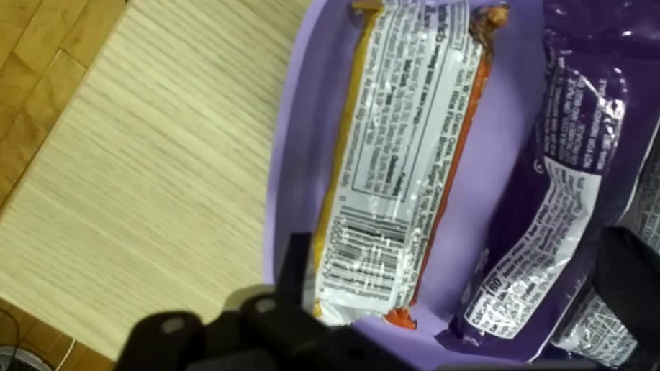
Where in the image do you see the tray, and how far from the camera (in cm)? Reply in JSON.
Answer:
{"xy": [510, 83], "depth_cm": 18.4}

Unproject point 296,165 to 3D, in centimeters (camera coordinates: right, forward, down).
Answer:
(-1.1, 17.7, -0.7)

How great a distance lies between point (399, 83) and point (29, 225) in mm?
156

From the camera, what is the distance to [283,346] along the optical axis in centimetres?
9.8

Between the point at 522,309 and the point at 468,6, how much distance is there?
10.4 cm

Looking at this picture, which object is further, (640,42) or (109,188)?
(109,188)

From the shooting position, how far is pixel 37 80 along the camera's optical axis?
3.097 feet

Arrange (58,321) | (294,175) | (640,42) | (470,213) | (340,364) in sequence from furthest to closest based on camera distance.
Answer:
(58,321) → (470,213) → (294,175) → (640,42) → (340,364)

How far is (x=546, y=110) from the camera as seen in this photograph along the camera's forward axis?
16.3cm

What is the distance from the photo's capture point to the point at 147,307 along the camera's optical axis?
0.736 ft

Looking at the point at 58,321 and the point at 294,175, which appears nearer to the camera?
the point at 294,175

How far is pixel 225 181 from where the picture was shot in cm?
20.3

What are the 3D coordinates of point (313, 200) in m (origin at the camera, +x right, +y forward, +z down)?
(-0.006, 0.198, 0.006)

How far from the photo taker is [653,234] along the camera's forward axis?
174 millimetres

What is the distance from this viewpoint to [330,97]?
184 mm

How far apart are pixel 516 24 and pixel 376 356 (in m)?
0.134

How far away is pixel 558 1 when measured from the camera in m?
0.152
